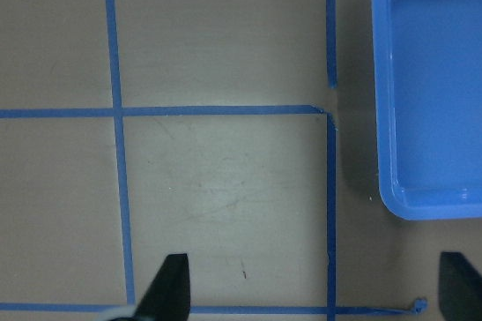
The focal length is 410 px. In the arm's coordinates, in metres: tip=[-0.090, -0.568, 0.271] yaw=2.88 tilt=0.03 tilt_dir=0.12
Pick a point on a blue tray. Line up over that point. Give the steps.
Blue tray: pixel (469, 26)
Spot straight below the gripper: (304, 133)
Offset right in the picture ~ 0.171 m
Offset up in the picture ~ 0.112 m
Picture right, in the arm's axes = (cos(yaw), sin(yaw)) = (cos(2.88), sin(2.88)) = (-0.966, 0.259)
Picture up, in the arm's axes = (-sin(yaw), cos(yaw)) = (-0.259, -0.966)
Move = offset right * picture right + offset up * picture up = 0.171 * (-0.966, 0.259) + 0.112 * (-0.259, -0.966) = (-0.194, -0.064) m
New position = tip + move = (-0.090, -0.568) + (-0.194, -0.064) = (-0.284, -0.632) m
Distance to move = sqrt((-0.194)**2 + (-0.064)**2) = 0.204 m
Lined up before moving (within 0.02 m)? 0.204 >= 0.02, so no
